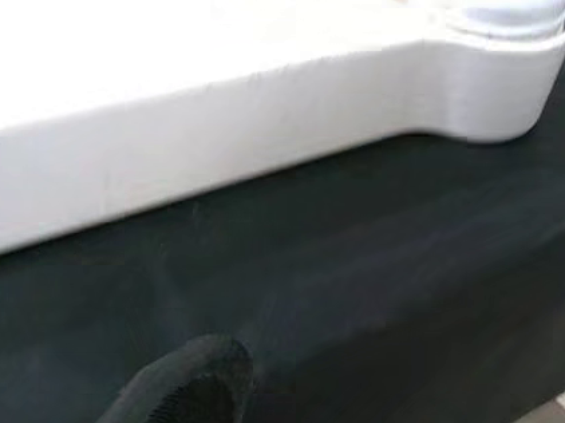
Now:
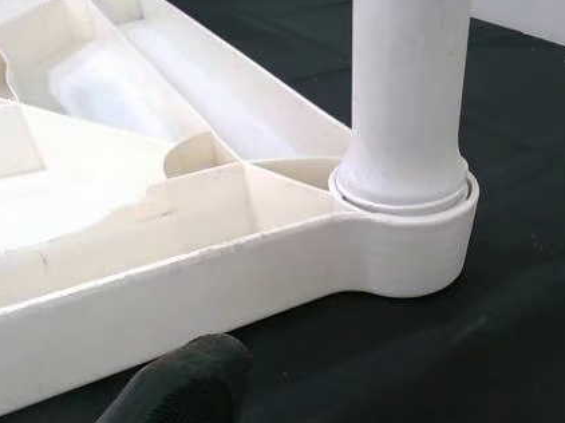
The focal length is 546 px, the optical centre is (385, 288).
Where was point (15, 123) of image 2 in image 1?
out of view
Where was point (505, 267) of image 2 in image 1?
out of view
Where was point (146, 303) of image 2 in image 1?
[223, 116]
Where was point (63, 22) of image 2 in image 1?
out of view
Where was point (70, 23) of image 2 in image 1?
out of view
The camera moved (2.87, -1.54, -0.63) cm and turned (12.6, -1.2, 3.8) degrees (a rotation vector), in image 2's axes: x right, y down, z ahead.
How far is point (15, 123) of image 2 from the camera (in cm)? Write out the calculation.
Match in image 1: out of view, so can't triangulate
Estimated depth: about 25.4 cm
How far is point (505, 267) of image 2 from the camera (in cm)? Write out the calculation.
Match in image 1: out of view, so can't triangulate
Estimated depth: about 22.2 cm
